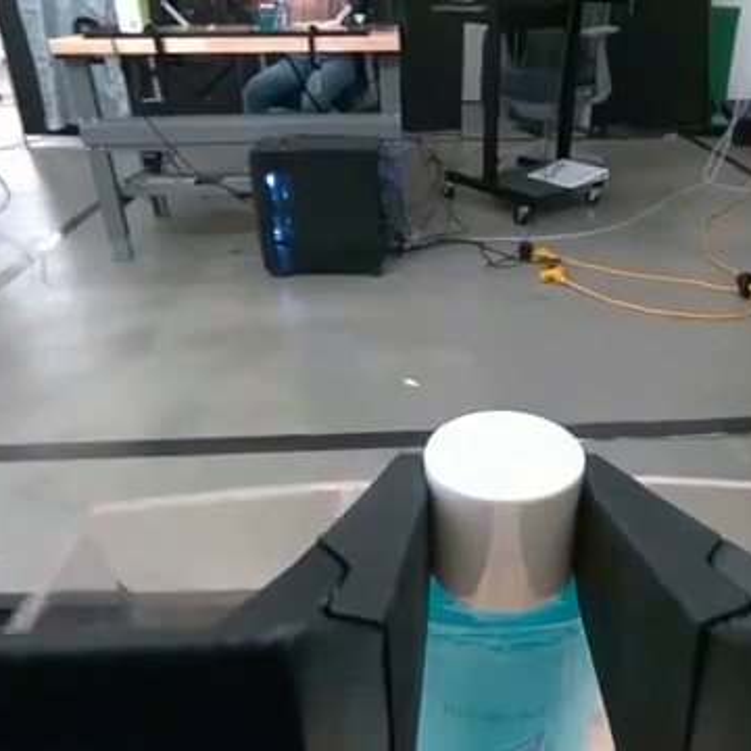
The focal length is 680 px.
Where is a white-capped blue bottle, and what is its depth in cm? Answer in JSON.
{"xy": [512, 681], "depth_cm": 9.9}
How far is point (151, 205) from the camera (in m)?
3.32
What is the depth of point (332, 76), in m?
2.75
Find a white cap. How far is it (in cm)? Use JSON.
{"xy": [501, 457], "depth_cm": 9.5}
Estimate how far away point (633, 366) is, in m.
2.06
